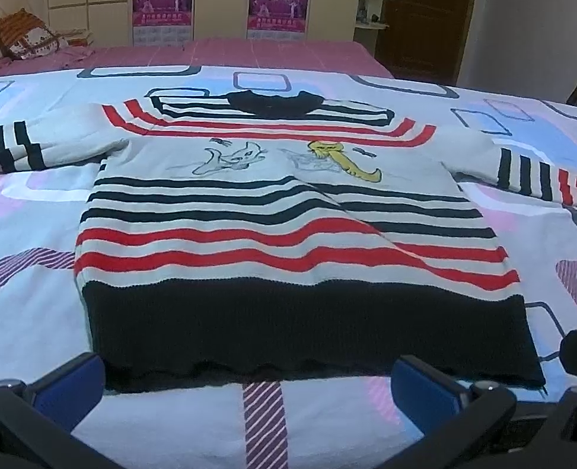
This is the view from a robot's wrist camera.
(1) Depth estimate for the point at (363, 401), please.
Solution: 10 inches.
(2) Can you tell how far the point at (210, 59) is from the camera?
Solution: 68 inches.
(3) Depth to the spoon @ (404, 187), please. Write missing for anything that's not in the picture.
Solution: missing
